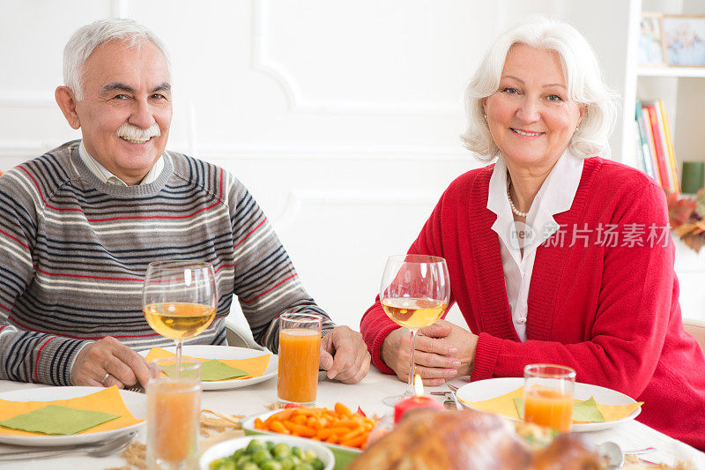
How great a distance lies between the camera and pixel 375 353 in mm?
1540

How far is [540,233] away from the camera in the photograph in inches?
68.3

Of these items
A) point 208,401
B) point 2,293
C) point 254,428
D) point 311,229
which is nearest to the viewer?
point 254,428

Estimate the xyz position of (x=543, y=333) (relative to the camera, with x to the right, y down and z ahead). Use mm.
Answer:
(432, 223, 1691)

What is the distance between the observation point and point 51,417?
1111 mm

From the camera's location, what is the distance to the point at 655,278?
1.54 meters

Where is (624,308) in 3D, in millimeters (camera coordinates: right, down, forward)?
(556, 150, 1529)

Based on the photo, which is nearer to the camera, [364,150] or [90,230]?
[90,230]

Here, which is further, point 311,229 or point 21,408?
point 311,229

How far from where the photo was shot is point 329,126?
127 inches

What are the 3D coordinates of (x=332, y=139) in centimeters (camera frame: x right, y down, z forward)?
(-9, -41, 323)

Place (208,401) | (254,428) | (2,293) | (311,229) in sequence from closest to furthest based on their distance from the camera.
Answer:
(254,428)
(208,401)
(2,293)
(311,229)

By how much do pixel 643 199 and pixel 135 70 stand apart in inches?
47.5

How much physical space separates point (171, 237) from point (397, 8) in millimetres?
1850

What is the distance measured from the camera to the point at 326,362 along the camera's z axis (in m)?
1.39

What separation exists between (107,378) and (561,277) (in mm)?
981

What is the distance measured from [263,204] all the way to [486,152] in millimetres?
1369

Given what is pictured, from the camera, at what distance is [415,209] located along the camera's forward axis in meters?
3.37

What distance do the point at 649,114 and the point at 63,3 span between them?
2.38 meters

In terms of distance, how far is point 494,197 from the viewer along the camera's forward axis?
1850 millimetres

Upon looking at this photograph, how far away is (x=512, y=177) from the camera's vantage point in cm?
189

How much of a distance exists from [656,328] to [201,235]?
106 centimetres

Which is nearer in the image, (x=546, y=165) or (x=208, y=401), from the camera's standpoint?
(x=208, y=401)
